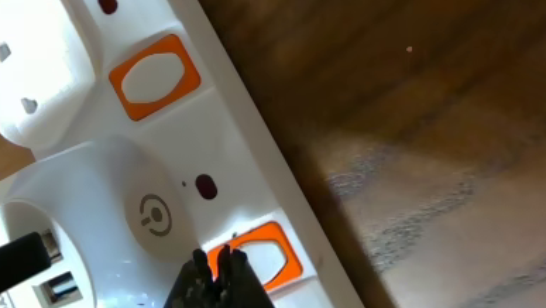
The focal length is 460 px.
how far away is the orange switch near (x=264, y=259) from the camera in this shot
roughly 121mm
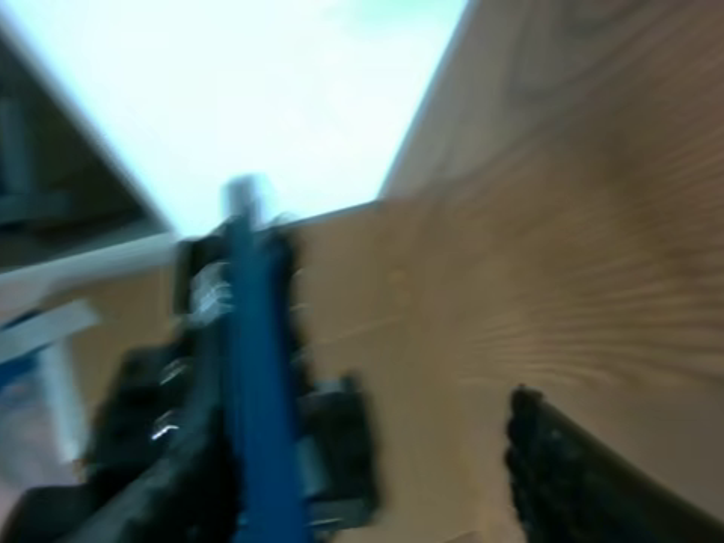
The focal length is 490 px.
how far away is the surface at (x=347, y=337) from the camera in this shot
roughly 905mm
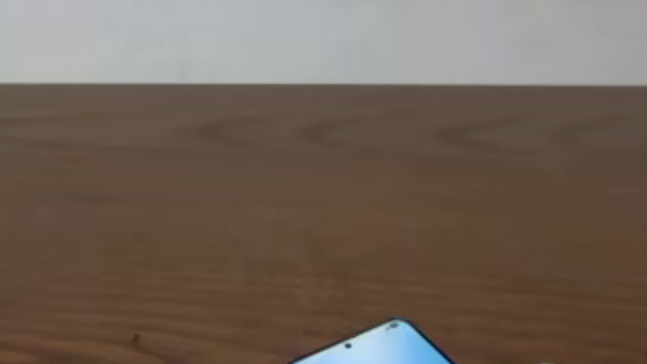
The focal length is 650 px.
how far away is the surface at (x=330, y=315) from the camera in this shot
roughly 354mm
